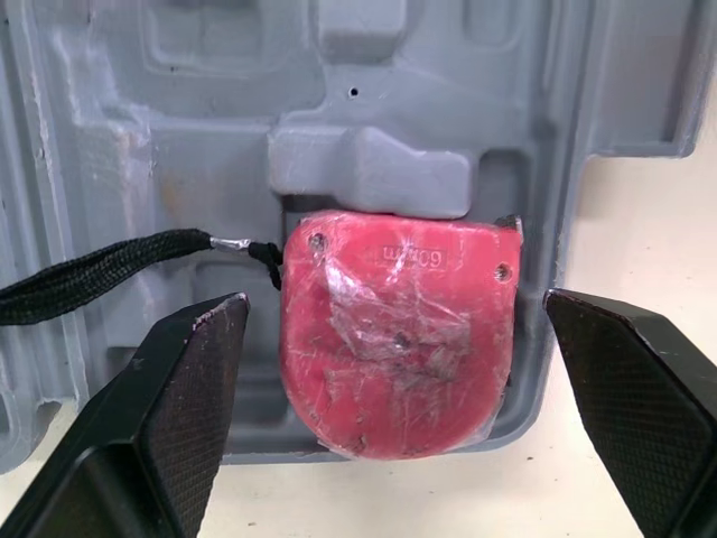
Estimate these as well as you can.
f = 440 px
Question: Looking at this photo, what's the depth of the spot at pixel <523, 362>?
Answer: 4.6 in

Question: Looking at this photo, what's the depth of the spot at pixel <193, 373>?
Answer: 2.7 in

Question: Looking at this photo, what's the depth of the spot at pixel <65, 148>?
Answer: 3.6 in

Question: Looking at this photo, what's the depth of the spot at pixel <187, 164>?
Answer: 4.0 in

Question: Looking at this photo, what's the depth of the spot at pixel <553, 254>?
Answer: 4.2 in

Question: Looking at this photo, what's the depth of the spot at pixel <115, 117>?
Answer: 3.8 in

